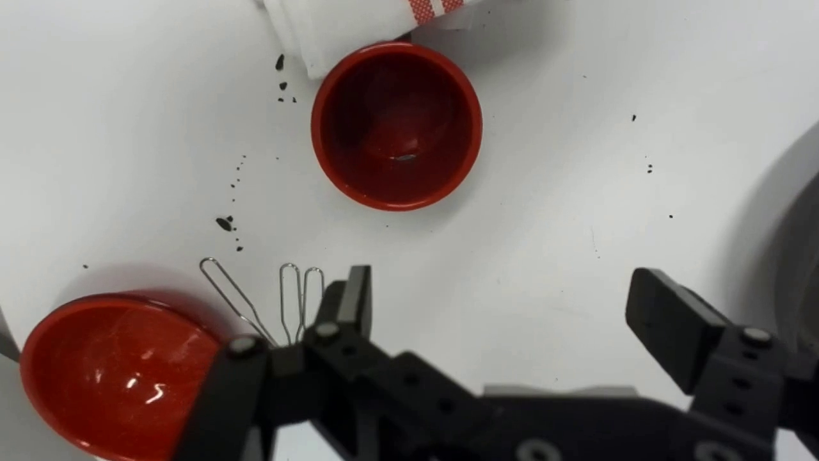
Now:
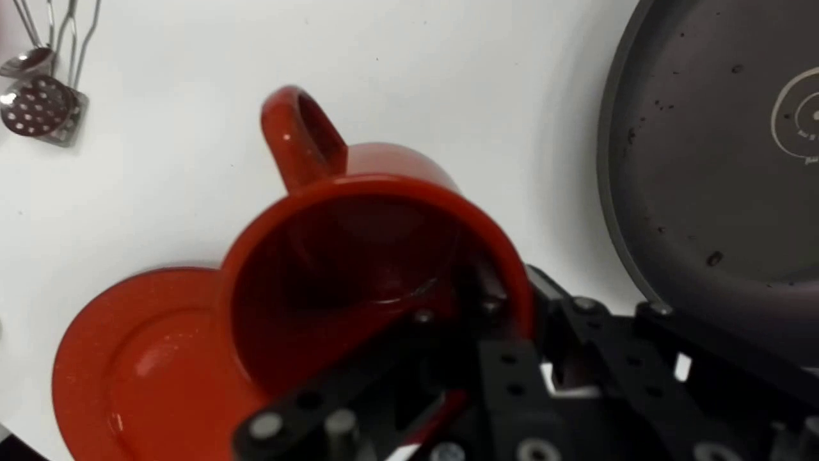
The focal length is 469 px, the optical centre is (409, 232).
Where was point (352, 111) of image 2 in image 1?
[545, 334]
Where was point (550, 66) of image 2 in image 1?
[709, 266]
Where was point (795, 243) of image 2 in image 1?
out of view
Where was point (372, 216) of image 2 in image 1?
out of view
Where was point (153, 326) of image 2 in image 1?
out of view
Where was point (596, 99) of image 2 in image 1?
[752, 279]
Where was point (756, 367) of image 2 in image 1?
on the gripper
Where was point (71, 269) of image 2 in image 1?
out of view
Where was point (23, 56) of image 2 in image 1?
hidden
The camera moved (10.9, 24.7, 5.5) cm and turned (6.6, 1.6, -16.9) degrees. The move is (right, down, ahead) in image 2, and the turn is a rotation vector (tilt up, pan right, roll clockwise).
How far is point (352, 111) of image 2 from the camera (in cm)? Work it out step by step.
In image 1: (545, 334)
Lens distortion: small
With the camera's turn undone = (545, 334) rotated by (-6.6, -1.6, 16.9) degrees = (491, 425)
Disparity in y = 425 − 111 = 314 px
Pixels from centre = 425 − 232 = 193 px
Depth = (focal length × move down − pixels from centre × move ahead) / disparity = (469 × 24.7 − 193 × 5.5) / 314 = (11584.3 − 1061.5) / 314 = 10522.8 / 314 = 33.5 cm
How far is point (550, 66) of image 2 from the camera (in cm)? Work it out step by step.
In image 1: (709, 266)
Lens distortion: small
With the camera's turn undone = (709, 266) rotated by (-6.6, -1.6, 16.9) degrees = (668, 404)
Disparity in y = 404 − 66 = 338 px
Pixels from centre = 404 − 232 = 172 px
Depth = (focal length × move down − pixels from centre × move ahead) / disparity = (469 × 24.7 − 172 × 5.5) / 338 = (11584.3 − 946) / 338 = 10638.3 / 338 = 31.5 cm
